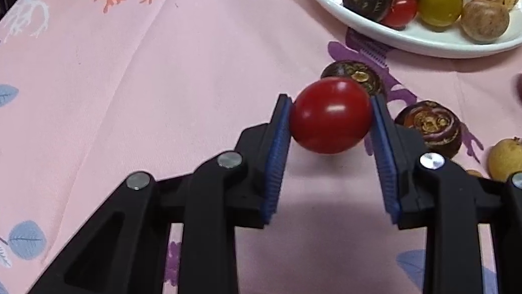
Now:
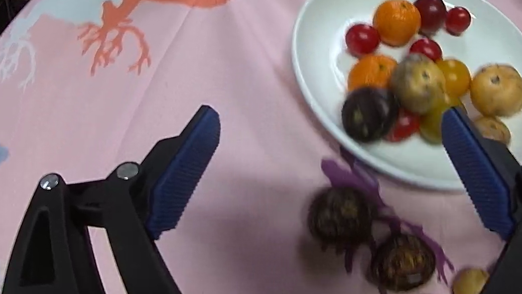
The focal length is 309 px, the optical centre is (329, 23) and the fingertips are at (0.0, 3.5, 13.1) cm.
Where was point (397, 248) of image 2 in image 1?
[418, 112]
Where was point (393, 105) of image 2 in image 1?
out of view
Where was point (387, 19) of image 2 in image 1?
out of view
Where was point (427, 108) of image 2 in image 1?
out of view
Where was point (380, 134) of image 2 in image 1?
[379, 8]
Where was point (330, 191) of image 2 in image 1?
[340, 64]
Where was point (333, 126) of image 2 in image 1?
[335, 2]
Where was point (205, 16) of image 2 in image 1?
out of view
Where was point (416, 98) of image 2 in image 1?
out of view
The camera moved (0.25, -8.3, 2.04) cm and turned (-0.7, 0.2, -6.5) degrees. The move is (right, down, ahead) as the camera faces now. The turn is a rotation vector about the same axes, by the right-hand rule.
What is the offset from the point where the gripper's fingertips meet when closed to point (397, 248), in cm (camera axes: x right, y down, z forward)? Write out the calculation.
Match in image 1: (418, 112)
Lens distortion: too large to triangulate
Depth ≈ 14.9 cm
Right of the camera ≈ 4.2 cm
Down from the camera ≈ 13.8 cm
Offset = (right, down, depth) - fingertips = (4.2, 13.8, 14.9) - (0.0, 3.5, 13.1) = (4.2, 10.3, 1.8) cm
Would closing now pinch that exact spot? no
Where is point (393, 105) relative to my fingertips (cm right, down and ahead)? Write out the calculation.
Match in image 1: out of view, so can't triangulate
Depth ≈ 19.2 cm
Right of the camera ≈ 4.1 cm
Down from the camera ≈ 5.3 cm
Offset = (right, down, depth) - fingertips = (4.1, 5.3, 19.2) - (0.0, 3.5, 13.1) = (4.1, 1.8, 6.1) cm
Would closing now pinch that exact spot? no
